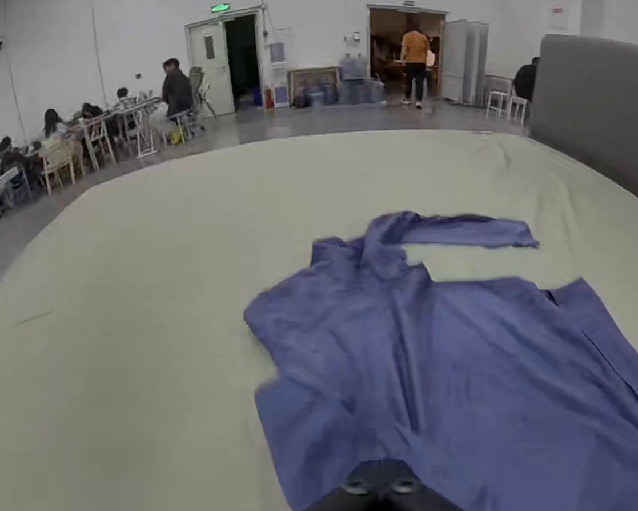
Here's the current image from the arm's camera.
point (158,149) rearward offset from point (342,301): 404.7 cm
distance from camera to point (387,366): 30.3 cm
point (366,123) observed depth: 421.1 cm
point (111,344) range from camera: 39.1 cm
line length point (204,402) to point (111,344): 20.0 cm
